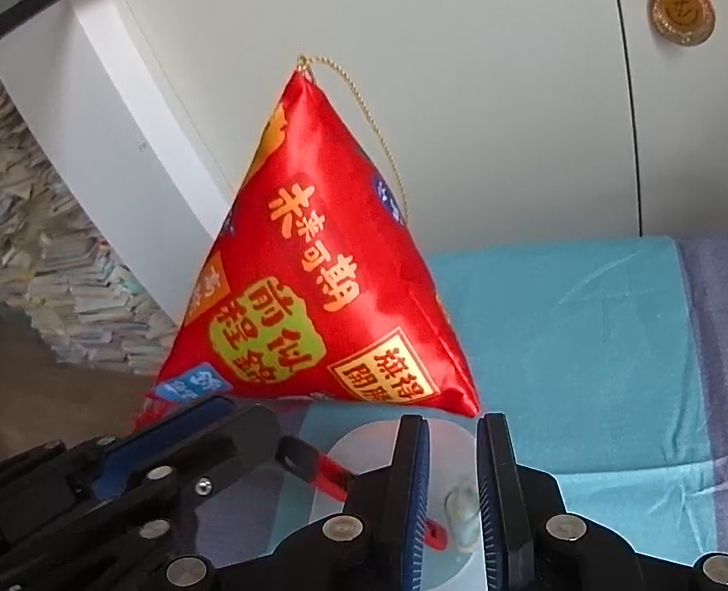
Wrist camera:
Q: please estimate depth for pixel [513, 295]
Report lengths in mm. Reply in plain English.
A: 342 millimetres or so.
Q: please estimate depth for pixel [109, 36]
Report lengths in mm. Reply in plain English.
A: 502 millimetres or so.
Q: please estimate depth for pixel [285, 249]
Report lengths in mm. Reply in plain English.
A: 253 millimetres or so.
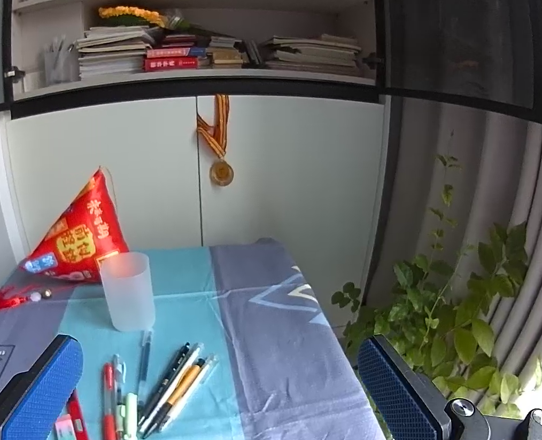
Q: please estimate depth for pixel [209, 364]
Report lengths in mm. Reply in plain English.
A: 371 millimetres or so.
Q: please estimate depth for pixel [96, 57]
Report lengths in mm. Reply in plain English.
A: 688 millimetres or so.
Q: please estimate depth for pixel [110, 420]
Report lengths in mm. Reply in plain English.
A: 265 millimetres or so.
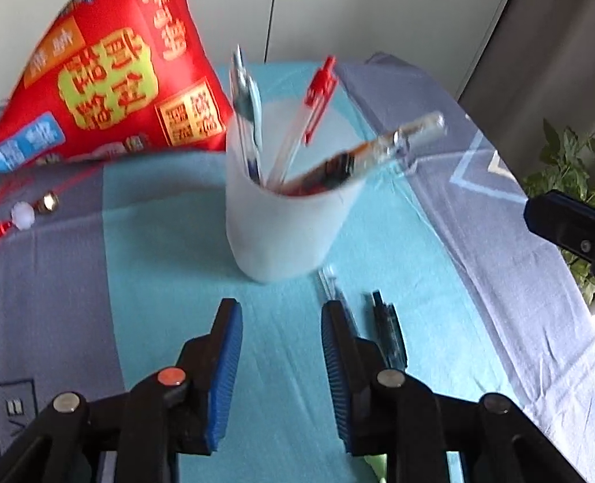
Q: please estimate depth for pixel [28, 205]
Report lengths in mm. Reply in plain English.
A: 217 millimetres or so.
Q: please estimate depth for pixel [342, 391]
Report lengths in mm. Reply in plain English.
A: 81 millimetres or so.
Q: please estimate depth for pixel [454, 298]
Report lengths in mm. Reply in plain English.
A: 247 millimetres or so.
